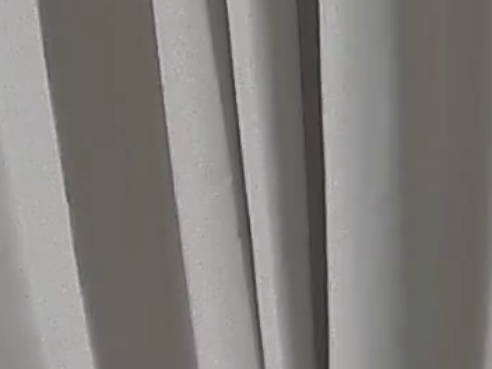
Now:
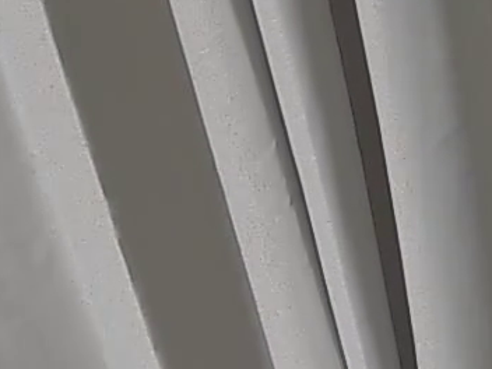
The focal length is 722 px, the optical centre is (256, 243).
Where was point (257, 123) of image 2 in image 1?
[218, 154]
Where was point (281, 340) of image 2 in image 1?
[211, 355]
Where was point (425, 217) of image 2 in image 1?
[357, 261]
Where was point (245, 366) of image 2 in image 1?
out of view
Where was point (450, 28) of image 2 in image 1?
[405, 96]
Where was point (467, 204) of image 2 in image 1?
[397, 255]
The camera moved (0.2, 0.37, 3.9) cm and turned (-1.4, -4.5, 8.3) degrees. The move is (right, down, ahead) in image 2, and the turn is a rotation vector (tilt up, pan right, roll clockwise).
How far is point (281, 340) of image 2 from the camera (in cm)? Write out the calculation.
Match in image 1: (211, 355)
Lens distortion: small
With the camera's turn undone = (211, 355) rotated by (1.4, 4.5, -8.3) degrees = (283, 338)
Disparity in x = 283 - 281 = 2 px, too small to triangulate
Depth by eye ≈ 51.9 cm
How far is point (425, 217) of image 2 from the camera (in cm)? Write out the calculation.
Match in image 1: (357, 261)
Lens distortion: small
With the camera's turn undone = (357, 261) rotated by (1.4, 4.5, -8.3) degrees = (416, 224)
Disparity in x = 416 - 425 = -9 px, too small to triangulate
Depth by eye ≈ 43.6 cm
